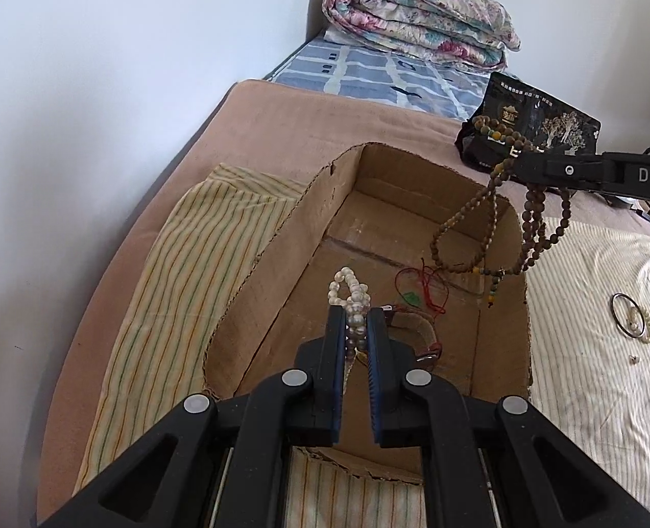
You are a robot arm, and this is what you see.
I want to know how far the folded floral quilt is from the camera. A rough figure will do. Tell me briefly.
I'd estimate 32 in.
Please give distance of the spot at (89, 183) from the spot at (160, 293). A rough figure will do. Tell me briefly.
approx 5 in
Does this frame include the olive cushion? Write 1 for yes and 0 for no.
0
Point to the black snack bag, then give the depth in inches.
(529, 129), 14 in
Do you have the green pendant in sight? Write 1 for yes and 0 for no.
1
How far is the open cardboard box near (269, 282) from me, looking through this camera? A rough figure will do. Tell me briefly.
Estimated at 8 in.
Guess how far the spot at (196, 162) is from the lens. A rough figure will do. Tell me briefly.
The camera is 13 in from the spot at (196, 162).
